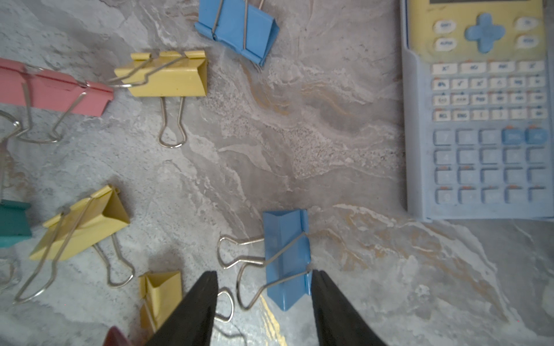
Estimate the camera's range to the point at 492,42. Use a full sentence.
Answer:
The point at 492,42 lies at roughly 11.1 centimeters from the camera.
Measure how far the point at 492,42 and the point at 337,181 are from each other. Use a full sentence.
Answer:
The segment joining the point at 492,42 and the point at 337,181 has a length of 11.3 centimeters.
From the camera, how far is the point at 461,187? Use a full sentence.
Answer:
Along the camera's viewing axis, the point at 461,187 is 11.4 centimeters out.
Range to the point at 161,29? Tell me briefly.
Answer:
The scene depth at the point at 161,29 is 13.9 centimeters.
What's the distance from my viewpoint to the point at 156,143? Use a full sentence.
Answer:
Looking through the camera, the point at 156,143 is about 13.6 centimeters away.
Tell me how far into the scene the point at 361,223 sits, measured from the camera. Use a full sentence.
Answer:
In this image, the depth of the point at 361,223 is roughly 12.8 centimeters.
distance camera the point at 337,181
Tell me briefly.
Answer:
The point at 337,181 sits 13.0 centimeters from the camera.
